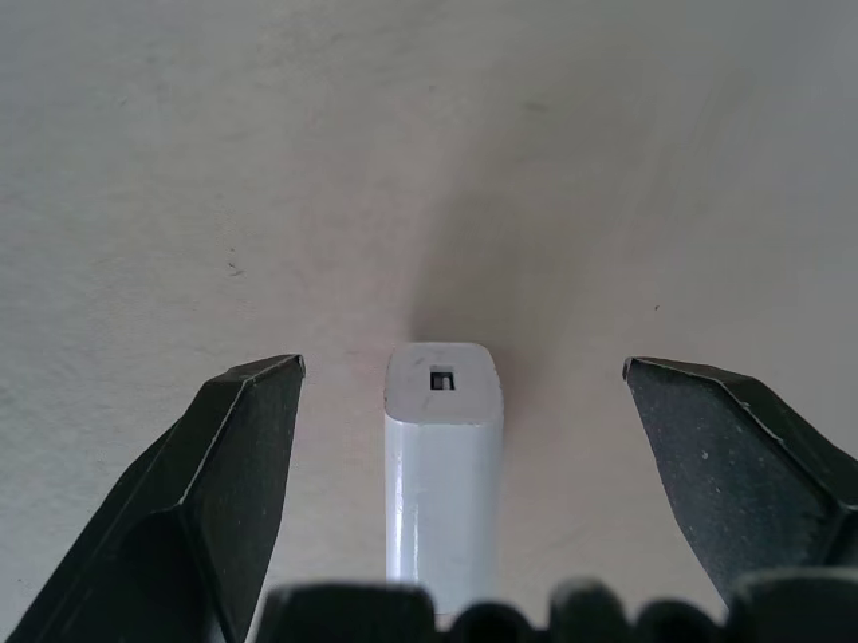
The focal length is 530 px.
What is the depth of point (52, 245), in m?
0.116
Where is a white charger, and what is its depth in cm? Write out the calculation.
Pixel: (443, 462)
Edges: (385, 478), (499, 478)
Apparent size = 499 − 385 = 114 px
Physical size ≈ 2.3 cm
Depth = focal length × physical size / apparent size = 530 × 2.3 / 114 = 10.7 cm
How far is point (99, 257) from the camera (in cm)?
11.7
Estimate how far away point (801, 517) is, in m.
0.062
